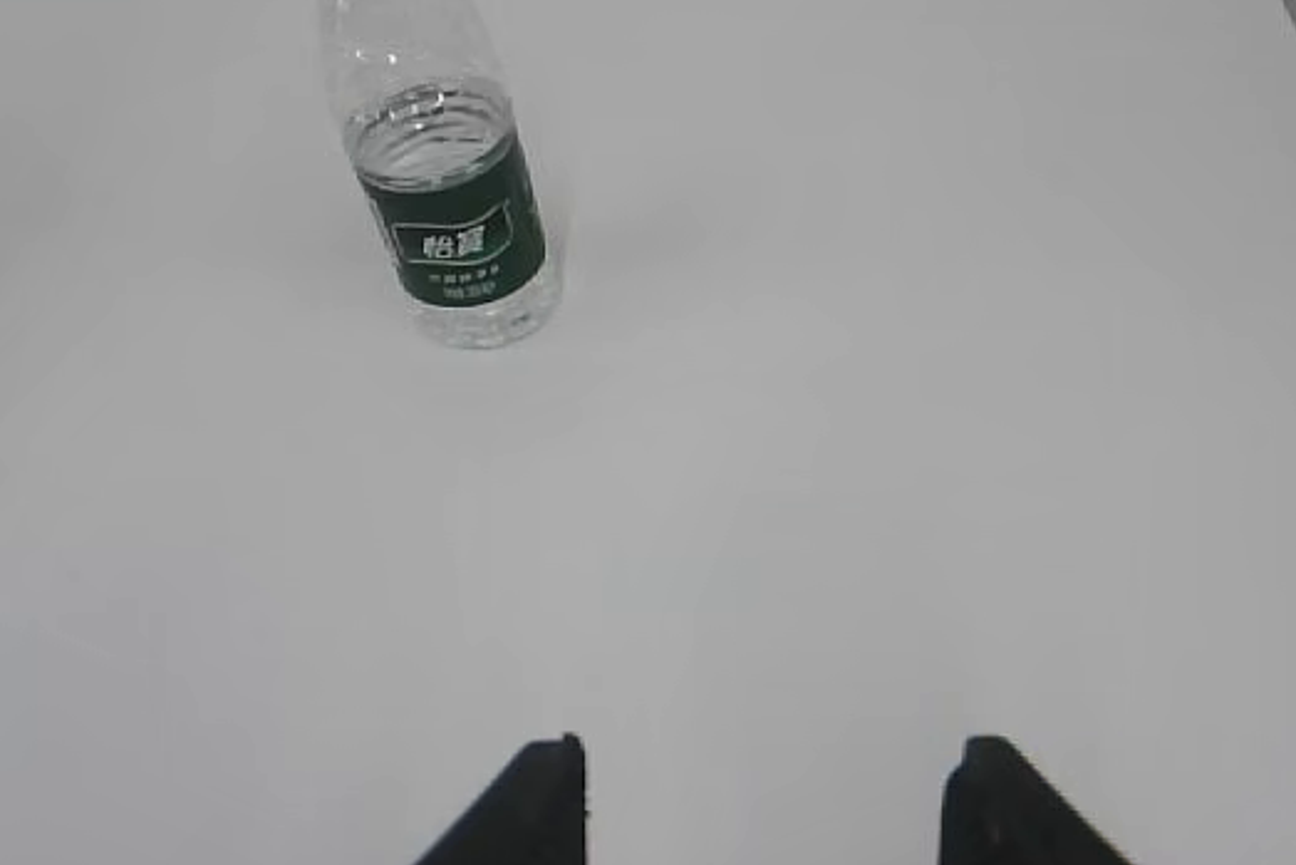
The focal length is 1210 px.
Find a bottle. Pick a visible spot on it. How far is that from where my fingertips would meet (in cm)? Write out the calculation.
Where the fingertips would meet: at (755, 782), depth ≈ 12.1 cm
Bottle: at (444, 187), depth ≈ 41.7 cm
Ahead = object depth - fingertip depth = 41.7 - 12.1 = 29.6 cm
Right of the fingertips ≈ -10.9 cm
Down from the fingertips ≈ -14.2 cm
Distance = √(ahead² + right² + down²) = √(29.6² + (-10.9)² + (-14.2)²) = 34.6 cm
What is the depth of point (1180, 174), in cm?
52.9
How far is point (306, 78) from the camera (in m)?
0.590
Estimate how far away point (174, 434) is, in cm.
45.4
